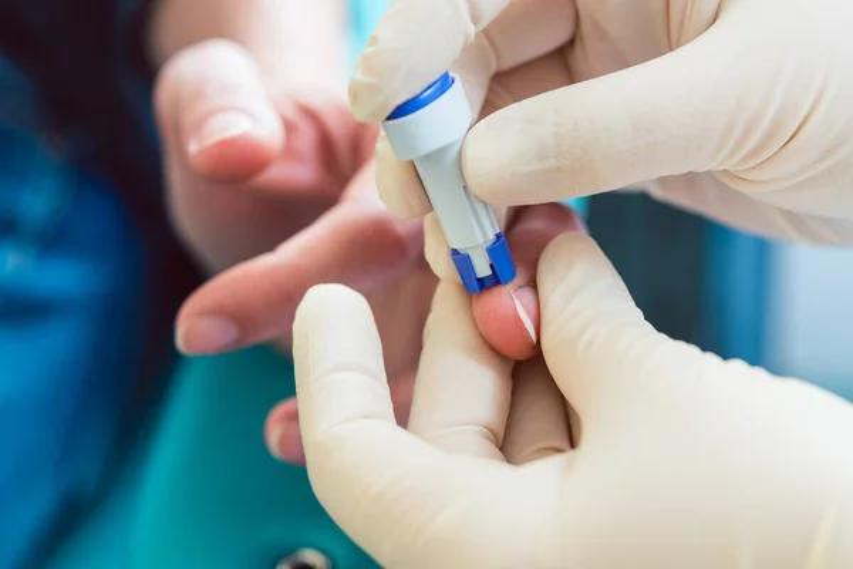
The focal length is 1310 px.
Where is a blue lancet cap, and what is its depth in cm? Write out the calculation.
Pixel: (424, 97)
Endpoints: (388, 120), (452, 78)
Size in the image = √((452 − 388)² + (120 − 78)²) = 77 px
Physical size ≈ 1.6 cm
Distance = focal length × physical size / size in the image = 1310 × 1.6 / 77 = 27.2 cm
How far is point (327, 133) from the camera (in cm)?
42.9
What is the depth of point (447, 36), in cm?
28.1
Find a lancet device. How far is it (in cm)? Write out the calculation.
Pixel: (445, 181)
Endpoints: (420, 93), (491, 286)
Size in the image = √((491 − 420)² + (286 − 93)²) = 206 px
Physical size ≈ 4.5 cm
Distance = focal length × physical size / size in the image = 1310 × 4.5 / 206 = 28.6 cm
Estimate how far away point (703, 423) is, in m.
0.26
